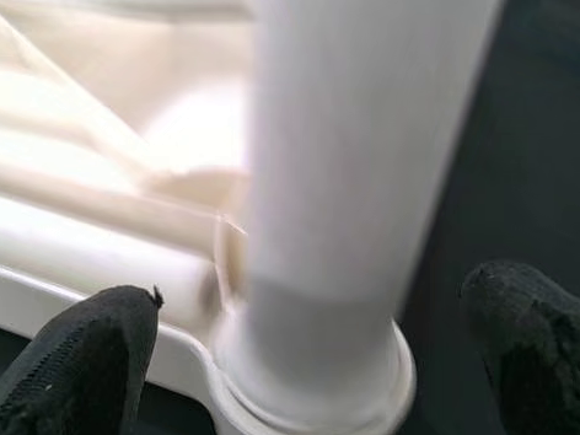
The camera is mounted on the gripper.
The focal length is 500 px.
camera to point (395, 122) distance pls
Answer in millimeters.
approx. 87 mm
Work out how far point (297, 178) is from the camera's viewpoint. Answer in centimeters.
approx. 8.8 cm
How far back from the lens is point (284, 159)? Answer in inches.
approx. 3.4 in
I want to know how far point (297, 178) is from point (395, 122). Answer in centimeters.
approx. 1.9 cm
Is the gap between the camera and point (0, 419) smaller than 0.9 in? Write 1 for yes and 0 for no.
0
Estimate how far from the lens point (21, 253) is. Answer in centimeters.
approx. 14.5 cm
